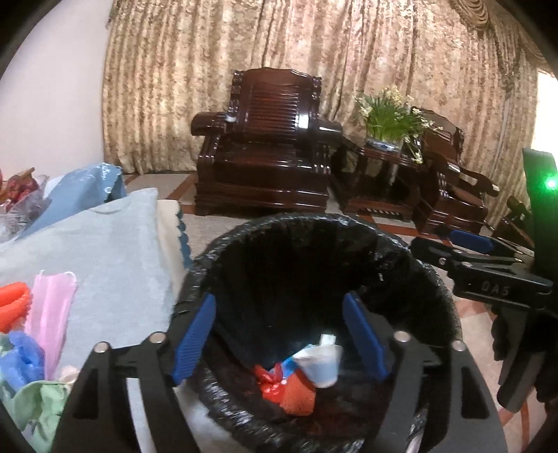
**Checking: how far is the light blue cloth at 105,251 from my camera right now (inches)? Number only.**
9.9

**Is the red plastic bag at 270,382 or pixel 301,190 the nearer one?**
red plastic bag at 270,382

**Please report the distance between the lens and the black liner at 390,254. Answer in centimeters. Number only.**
30.0

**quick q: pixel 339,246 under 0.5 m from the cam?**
yes

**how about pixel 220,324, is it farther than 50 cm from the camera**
no

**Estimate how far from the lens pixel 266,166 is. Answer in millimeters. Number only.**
1099

